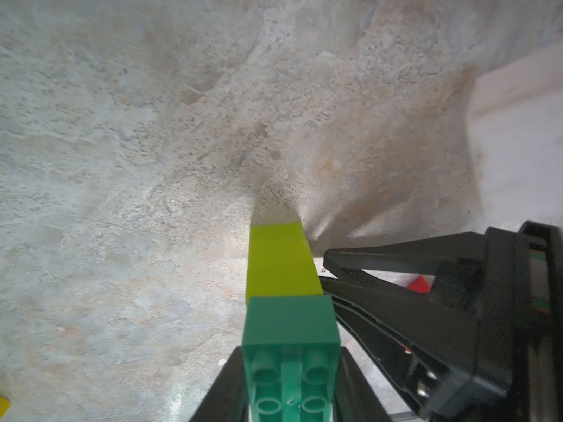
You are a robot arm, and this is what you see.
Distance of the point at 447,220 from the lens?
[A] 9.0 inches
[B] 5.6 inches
B
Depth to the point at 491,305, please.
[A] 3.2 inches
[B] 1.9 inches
A
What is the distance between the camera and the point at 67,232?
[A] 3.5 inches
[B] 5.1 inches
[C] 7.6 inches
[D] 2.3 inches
B
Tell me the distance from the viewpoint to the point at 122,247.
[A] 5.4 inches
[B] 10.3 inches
A
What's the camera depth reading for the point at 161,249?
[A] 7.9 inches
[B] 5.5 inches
B
